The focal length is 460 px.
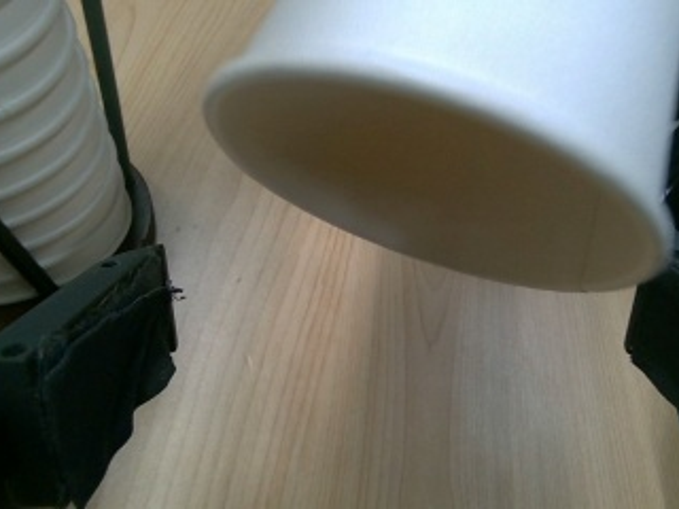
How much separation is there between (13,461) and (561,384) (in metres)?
0.215

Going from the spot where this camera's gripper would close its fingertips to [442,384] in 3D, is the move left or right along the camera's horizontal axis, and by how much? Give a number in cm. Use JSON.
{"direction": "right", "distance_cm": 3.3}

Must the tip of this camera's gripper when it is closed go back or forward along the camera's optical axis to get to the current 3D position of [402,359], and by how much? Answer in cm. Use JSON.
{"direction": "forward", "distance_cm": 9.7}

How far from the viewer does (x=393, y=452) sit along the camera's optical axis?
0.186 m

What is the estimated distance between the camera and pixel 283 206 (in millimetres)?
246

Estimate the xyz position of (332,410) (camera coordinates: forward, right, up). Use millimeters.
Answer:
(191, -3, -65)

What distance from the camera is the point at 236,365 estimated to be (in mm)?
195

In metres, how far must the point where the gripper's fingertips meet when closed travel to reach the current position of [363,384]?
0.104

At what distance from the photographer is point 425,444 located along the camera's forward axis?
189 millimetres

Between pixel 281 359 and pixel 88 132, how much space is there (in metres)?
0.114

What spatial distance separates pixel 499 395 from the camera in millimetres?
206

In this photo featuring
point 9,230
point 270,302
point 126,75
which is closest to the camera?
point 9,230

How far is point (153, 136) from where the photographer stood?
25.8 cm

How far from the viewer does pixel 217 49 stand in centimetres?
31.1

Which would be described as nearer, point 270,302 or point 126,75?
point 270,302

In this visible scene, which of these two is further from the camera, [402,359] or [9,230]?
[402,359]

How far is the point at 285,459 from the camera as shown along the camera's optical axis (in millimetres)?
178

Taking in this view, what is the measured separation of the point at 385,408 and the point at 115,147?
0.158m

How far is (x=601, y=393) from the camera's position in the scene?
215 mm

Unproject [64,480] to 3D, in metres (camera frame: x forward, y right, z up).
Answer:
(0.063, -0.037, -0.031)

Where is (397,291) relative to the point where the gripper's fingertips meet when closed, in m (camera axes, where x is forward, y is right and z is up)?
(0.117, 0.016, -0.016)

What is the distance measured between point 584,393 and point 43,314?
22.3 cm

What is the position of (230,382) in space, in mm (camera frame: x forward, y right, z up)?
(191, -45, -53)

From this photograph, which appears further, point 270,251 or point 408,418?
point 270,251

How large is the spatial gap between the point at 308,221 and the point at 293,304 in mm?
49

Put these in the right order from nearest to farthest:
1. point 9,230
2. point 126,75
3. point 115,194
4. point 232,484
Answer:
1. point 9,230
2. point 232,484
3. point 115,194
4. point 126,75

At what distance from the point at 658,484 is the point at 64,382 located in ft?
0.772
